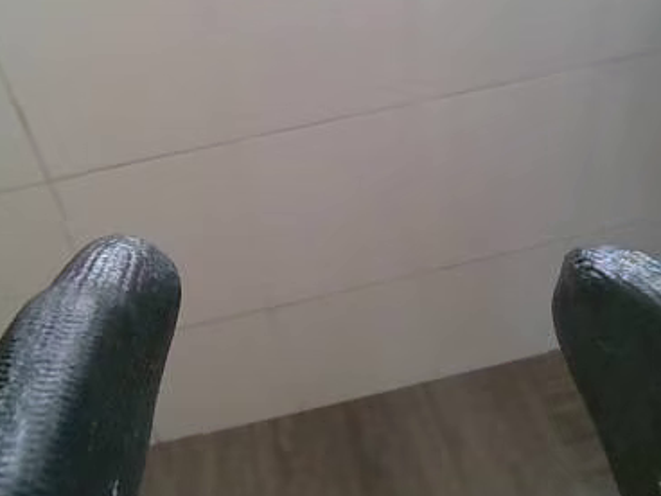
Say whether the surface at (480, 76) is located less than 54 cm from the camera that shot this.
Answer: No
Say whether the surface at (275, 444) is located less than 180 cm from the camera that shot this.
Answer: Yes
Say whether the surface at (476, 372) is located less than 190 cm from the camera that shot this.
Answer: Yes
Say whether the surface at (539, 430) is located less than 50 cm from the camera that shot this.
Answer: No
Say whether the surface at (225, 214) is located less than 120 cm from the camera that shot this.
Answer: Yes
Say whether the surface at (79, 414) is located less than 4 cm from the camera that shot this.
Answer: No
